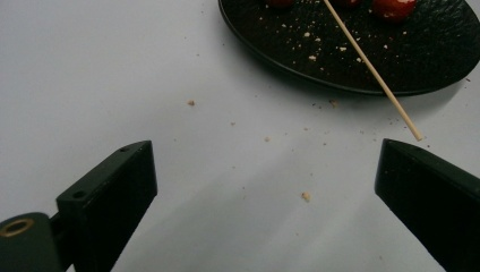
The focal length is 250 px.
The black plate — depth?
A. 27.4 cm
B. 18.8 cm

B

